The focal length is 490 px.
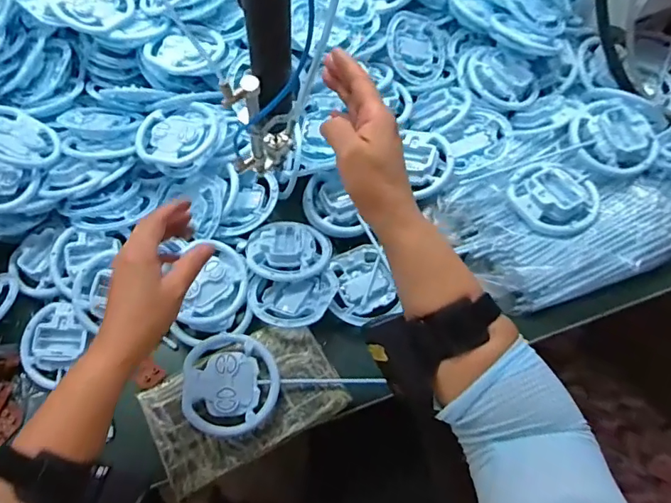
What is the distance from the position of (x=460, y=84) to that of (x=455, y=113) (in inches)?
2.63

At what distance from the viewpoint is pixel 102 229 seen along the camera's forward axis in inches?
22.20

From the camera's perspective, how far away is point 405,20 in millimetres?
711

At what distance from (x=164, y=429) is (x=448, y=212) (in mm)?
424

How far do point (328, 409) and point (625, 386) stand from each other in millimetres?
1123

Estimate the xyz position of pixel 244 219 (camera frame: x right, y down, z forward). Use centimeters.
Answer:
(-11.5, -4.0, 60.5)

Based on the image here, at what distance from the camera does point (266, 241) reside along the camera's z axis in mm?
584

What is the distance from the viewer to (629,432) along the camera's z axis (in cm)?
119.9

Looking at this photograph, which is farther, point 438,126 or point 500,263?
point 438,126

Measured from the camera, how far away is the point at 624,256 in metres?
0.602

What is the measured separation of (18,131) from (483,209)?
1.922ft

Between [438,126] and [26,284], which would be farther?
[438,126]

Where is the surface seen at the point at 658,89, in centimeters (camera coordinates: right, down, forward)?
(46.7, -23.7, 75.8)

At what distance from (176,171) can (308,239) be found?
19.0 centimetres

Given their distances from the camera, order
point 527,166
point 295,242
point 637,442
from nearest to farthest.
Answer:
point 295,242, point 527,166, point 637,442

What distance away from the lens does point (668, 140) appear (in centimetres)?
68.7

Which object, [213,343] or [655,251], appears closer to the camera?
[213,343]

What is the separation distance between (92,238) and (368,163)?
367 millimetres

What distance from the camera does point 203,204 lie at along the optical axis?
59.3 centimetres

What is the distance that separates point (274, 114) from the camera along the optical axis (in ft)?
1.492

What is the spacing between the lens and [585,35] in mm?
744

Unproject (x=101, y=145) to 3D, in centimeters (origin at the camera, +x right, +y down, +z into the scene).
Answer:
(-29.4, -13.3, 58.7)

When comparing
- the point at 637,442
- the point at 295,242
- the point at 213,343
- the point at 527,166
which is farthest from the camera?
the point at 637,442
